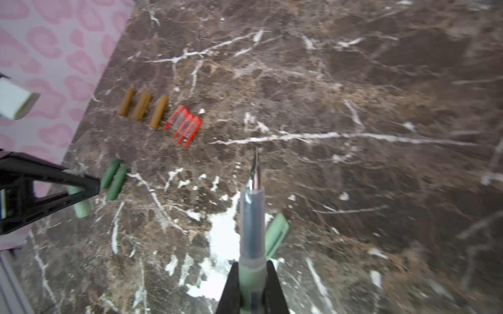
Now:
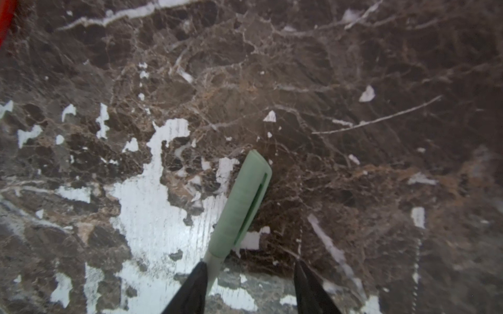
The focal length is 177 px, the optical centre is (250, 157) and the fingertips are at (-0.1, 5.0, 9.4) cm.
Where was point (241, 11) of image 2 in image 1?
[285, 147]
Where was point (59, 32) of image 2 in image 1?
[208, 144]
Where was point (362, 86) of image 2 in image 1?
[341, 191]
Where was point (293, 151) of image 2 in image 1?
[301, 218]
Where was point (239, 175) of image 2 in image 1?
[272, 224]
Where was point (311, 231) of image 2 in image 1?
[307, 268]
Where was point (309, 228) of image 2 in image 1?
[306, 266]
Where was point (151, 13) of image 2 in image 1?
[246, 142]
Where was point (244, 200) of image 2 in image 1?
[271, 237]
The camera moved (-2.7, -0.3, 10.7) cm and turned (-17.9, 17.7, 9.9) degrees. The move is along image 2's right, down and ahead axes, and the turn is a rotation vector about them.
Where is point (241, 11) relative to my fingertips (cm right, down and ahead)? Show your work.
Same point in image 1: (285, 147)
Lens distortion: small
With the camera's turn undone = (285, 147) rotated by (17.9, -17.7, -9.9) degrees = (223, 87)
Shift in y = 87 - 11 = 76 px
Pixels from centre = 87 - 157 = -70 px
Depth = (focal length × move down - pixels from centre × move ahead) / shift = (177 × (-0.3) - (-70) × 10.7) / 76 = (-53.1 - (-749)) / 76 = 695.9 / 76 = 9.2 cm
Right of the camera ≈ -0.5 cm
Down from the camera ≈ -7.1 cm
From the fingertips = (right, down, depth) - fingertips = (-0.5, -7.1, 9.2) - (-0.1, 5.0, 9.4) = (-0.4, -12.1, -0.2) cm
Between the fingers? no
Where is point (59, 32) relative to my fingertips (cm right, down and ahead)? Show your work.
Same point in image 1: (208, 144)
Lens distortion: small
With the camera's turn undone = (208, 144) rotated by (17.9, -17.7, -9.9) degrees = (130, 94)
Shift in x = 130 - 59 = 71 px
Pixels from centre = 130 - 250 = -120 px
Depth = (focal length × move right - pixels from centre × move ahead) / shift = (177 × (-2.7) - (-120) × 10.7) / 71 = (-477.9 - (-1284)) / 71 = 806.1 / 71 = 11.4 cm
Right of the camera ≈ -12.3 cm
Down from the camera ≈ -7.6 cm
From the fingertips = (right, down, depth) - fingertips = (-12.3, -7.6, 11.4) - (-0.1, 5.0, 9.4) = (-12.2, -12.6, 2.0) cm
Between the fingers? no
